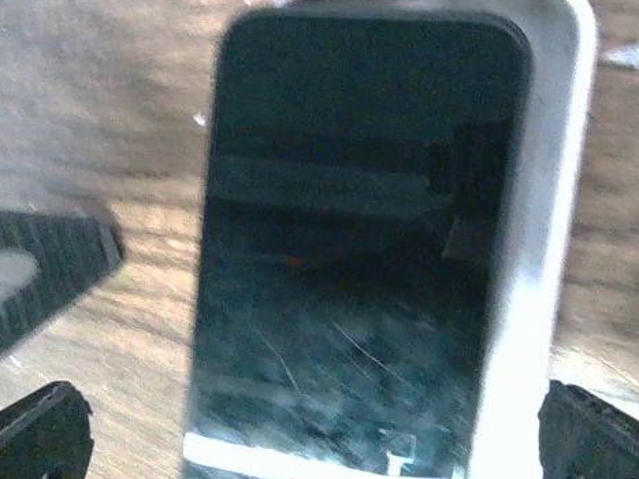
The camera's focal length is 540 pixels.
sensor-to-point (x=153, y=426) distance ... 17.9 centimeters.
point (x=82, y=51) observed depth ... 16.8 centimeters.
point (x=18, y=307) depth ... 11.9 centimeters.
point (x=19, y=418) distance to camera ... 7.5 centimeters.
